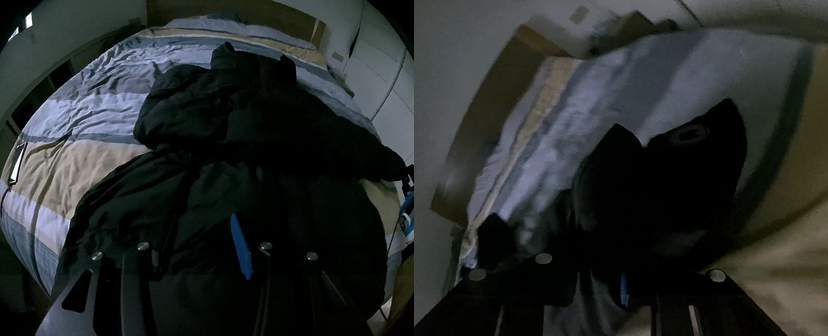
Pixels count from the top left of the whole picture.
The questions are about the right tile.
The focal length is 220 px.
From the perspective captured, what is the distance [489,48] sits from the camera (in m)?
1.224

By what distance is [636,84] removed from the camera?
38.6 cm

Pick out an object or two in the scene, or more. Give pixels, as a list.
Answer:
- jacket [662,182]
- duvet [802,255]

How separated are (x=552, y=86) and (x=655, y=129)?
1.057 metres

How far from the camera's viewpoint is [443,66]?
1113mm

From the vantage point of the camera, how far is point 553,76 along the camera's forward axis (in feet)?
3.722

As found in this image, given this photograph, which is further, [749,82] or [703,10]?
[703,10]

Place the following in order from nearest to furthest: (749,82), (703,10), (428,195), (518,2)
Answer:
(749,82), (703,10), (518,2), (428,195)

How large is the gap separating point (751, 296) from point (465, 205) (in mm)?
2094

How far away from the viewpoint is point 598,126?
0.426 m

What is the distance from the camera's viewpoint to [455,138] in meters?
1.344

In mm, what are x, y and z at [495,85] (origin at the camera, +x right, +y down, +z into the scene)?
(-926, -620, 1333)

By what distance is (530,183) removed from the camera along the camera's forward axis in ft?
2.074

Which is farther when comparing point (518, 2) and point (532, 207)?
point (518, 2)

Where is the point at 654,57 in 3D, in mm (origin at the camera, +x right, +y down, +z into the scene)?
(72, -218, 388)

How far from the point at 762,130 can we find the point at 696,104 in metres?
0.098

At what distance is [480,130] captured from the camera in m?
1.404

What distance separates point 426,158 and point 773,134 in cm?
212.3
